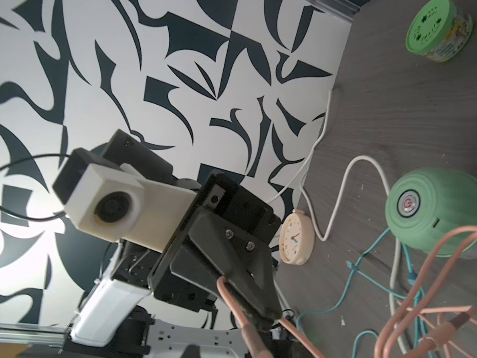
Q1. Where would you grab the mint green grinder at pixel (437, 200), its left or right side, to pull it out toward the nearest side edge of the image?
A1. right

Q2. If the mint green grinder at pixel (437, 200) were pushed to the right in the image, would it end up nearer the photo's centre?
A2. no

